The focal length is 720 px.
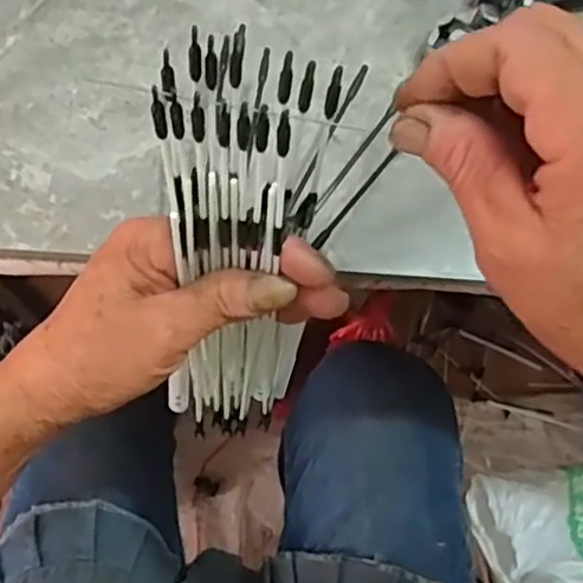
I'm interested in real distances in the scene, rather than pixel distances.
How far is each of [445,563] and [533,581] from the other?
8.57 inches

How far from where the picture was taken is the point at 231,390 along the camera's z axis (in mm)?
444

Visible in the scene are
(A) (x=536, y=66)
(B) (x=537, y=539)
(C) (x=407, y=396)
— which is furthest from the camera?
(B) (x=537, y=539)

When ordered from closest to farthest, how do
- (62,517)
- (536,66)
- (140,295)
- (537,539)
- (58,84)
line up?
(536,66) → (140,295) → (58,84) → (62,517) → (537,539)

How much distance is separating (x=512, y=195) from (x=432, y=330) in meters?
0.966

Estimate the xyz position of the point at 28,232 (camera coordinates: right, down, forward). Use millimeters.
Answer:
(-136, -30, 368)

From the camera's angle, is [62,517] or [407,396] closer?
[62,517]

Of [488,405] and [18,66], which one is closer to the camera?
[18,66]

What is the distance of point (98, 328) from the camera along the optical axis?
0.932 feet

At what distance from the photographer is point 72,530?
508 mm

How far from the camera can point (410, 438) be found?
543mm

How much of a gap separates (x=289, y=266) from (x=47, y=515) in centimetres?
33.0

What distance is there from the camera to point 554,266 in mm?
219

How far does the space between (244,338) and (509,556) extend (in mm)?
416

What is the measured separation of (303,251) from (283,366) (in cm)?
15.2

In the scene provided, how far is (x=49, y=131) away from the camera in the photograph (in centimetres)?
38.7

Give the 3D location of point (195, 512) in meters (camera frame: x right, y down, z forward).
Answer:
(-0.145, 0.334, 1.056)

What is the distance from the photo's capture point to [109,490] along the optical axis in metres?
0.535

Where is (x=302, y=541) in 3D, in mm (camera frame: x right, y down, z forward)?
(7, 187, 527)

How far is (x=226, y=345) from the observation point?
427 mm

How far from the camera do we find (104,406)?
296 millimetres

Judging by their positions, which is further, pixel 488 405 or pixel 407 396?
pixel 488 405

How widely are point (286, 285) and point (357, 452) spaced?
0.846 feet
